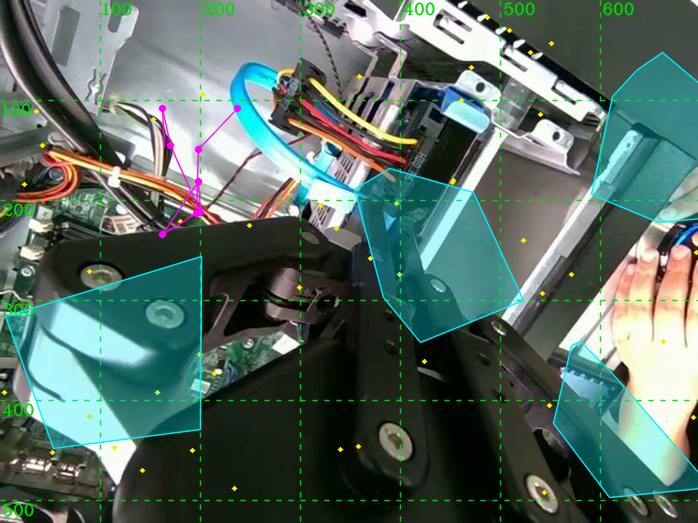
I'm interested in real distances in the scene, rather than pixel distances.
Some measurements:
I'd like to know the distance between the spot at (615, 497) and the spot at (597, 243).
4 inches

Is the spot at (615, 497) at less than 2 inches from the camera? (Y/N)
N

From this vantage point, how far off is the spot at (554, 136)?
6 inches

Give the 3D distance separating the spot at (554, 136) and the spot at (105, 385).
6 inches

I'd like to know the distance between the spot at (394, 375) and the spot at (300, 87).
4 inches

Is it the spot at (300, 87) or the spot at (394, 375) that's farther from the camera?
the spot at (300, 87)

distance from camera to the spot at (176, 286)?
3 inches

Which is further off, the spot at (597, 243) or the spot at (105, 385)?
the spot at (597, 243)

